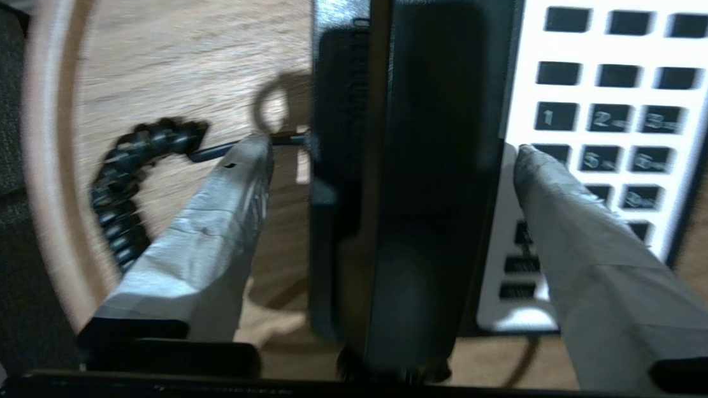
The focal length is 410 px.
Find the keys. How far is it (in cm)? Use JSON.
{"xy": [622, 118], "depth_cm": 15.9}
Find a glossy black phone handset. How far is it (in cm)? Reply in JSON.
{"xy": [430, 162], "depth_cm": 11.9}
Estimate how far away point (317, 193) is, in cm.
16.2
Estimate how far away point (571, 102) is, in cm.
15.6
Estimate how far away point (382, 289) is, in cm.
12.9
